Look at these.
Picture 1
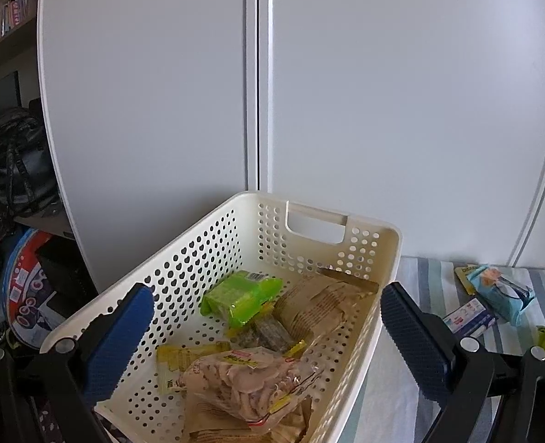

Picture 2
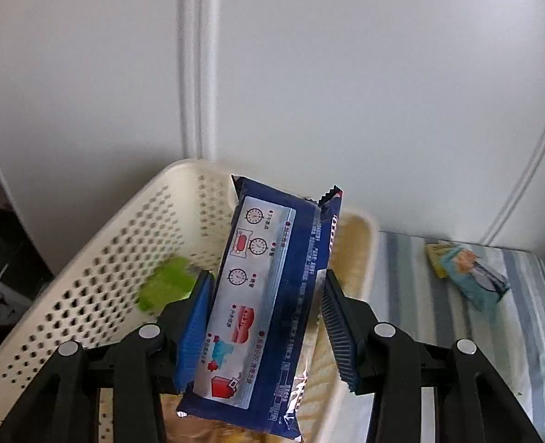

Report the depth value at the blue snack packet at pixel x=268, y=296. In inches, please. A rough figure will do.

4 inches.

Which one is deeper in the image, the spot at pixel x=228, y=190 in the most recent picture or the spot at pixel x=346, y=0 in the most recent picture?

The spot at pixel x=228, y=190 in the most recent picture.

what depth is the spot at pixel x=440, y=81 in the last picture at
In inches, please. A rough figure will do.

9 inches.

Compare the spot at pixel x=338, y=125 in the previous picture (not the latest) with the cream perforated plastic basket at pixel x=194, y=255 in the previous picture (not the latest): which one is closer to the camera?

The cream perforated plastic basket at pixel x=194, y=255 in the previous picture (not the latest).

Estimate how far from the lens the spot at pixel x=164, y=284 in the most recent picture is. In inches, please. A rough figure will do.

10 inches.

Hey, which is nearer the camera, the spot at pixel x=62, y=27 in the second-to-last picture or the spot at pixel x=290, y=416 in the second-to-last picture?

The spot at pixel x=290, y=416 in the second-to-last picture.

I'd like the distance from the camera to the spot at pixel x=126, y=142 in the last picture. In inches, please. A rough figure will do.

12 inches.

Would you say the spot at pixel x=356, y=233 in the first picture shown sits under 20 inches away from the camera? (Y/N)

Y.

